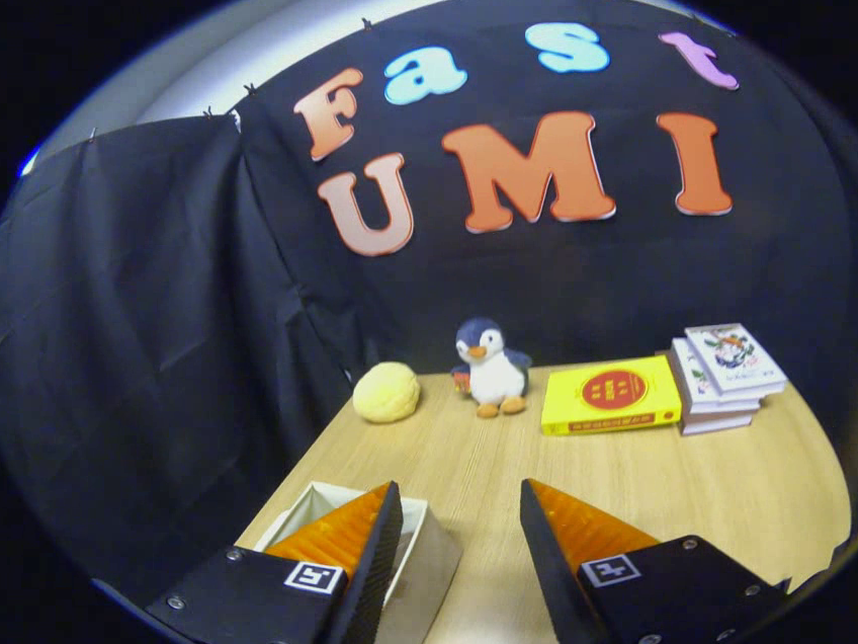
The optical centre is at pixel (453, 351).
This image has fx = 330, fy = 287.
- Tell me the x, y and z of the toy penguin as seen from the camera, in cm, with x forward, y left, z up.
= [70.9, -7.9, -4.1]
- What are the camera-frame x, y, z coordinates of the yellow round plush, in cm? The axes are x forward, y left, z up.
= [74.8, 15.5, -10.8]
- so where's the yellow book relative to the camera? x, y, z please, in cm, axes x forward, y left, z up.
= [59.5, -30.3, -10.0]
